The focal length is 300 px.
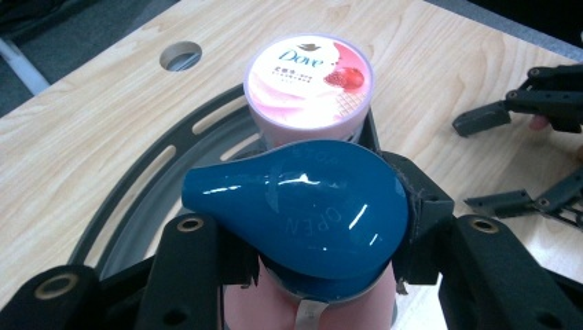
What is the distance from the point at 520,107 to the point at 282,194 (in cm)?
24.8

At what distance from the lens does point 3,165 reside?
288 millimetres

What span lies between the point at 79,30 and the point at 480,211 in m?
1.756

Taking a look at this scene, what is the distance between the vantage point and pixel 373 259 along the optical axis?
72 millimetres

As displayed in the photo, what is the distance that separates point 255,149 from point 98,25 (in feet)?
5.121

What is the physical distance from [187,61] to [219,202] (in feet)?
1.042

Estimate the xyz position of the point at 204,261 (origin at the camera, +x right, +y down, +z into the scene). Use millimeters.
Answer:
(-18, 20, 60)

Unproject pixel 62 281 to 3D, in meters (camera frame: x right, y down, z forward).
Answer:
(-0.044, 0.022, 0.057)

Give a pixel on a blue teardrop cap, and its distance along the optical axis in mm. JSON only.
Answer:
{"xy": [303, 206], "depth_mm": 74}

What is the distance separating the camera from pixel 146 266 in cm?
7.1

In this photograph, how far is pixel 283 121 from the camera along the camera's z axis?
7.97 inches

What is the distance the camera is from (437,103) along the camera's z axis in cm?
29.2

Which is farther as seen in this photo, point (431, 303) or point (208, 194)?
point (431, 303)

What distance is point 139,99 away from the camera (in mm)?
318

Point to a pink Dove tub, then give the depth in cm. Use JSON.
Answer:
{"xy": [310, 83], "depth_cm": 21.7}

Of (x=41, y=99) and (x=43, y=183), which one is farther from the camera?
(x=41, y=99)

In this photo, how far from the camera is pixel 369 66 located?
8.75 inches

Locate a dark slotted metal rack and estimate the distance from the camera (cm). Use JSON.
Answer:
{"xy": [138, 186], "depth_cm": 25.5}

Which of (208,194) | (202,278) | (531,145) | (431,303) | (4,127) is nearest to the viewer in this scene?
(202,278)

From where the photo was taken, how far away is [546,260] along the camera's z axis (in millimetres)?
217
